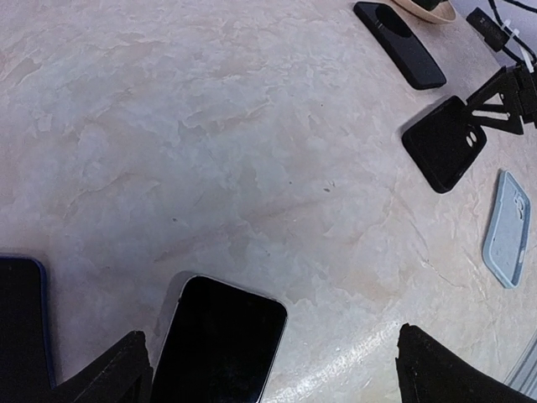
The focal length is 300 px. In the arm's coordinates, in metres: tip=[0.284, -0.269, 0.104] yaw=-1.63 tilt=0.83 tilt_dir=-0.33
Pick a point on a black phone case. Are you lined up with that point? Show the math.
Black phone case: pixel (437, 142)
Going straight down, the gripper lands at: (234, 327)
Offset right in the picture ≈ 0.215 m
Offset up in the picture ≈ 0.167 m
Picture right, in the arm's axes = (cos(yaw), sin(yaw)) = (cos(-1.63), sin(-1.63)) = (-0.059, -0.998)
Picture up, in the arm's axes = (-sin(yaw), cos(yaw)) = (0.998, -0.059)
Move = offset right × picture right + offset up × picture up = 0.215 × (-0.059, -0.998) + 0.167 × (0.998, -0.059) = (0.154, -0.224) m
Target = tip + move = (0.284, -0.269) + (0.154, -0.224) = (0.438, -0.493) m
Length of the move = √(0.154² + (-0.224)²) = 0.272 m
Lined up (within 0.02 m)? 0.272 ≥ 0.02, so no
